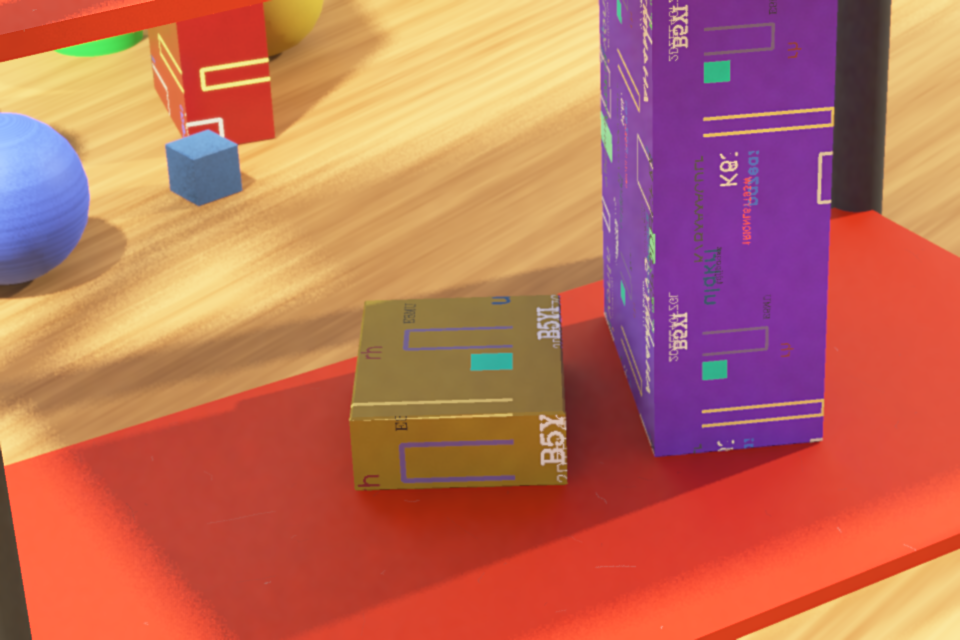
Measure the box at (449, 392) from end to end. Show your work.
Physical span ≈ 6.8 cm
Endpoints: (353, 395), (563, 389)
Apparent span = √((563 − 353)² + (395 − 389)²) = 210 px
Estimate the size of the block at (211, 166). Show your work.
Physical span ≈ 3.0 cm
Endpoints: (168, 172), (239, 163)
Apparent span = √((239 − 168)² + (172 − 163)²) = 72 px
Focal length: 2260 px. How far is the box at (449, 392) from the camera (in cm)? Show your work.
Distance = focal length × physical span ÷ apparent span = 2260 × 6.8 ÷ 210 = 73.2 cm
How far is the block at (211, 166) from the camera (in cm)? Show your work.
Distance = focal length × physical span ÷ apparent span = 2260 × 3.0 ÷ 72 = 94.2 cm
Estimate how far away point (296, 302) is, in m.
0.86
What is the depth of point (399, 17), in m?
1.14
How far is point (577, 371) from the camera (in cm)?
79.6
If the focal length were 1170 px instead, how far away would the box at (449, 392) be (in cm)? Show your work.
Distance = focal length × physical span ÷ apparent span = 1170 × 6.8 ÷ 210 = 37.9 cm
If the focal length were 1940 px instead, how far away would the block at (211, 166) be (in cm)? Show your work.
Distance = focal length × physical span ÷ apparent span = 1940 × 3.0 ÷ 72 = 80.8 cm
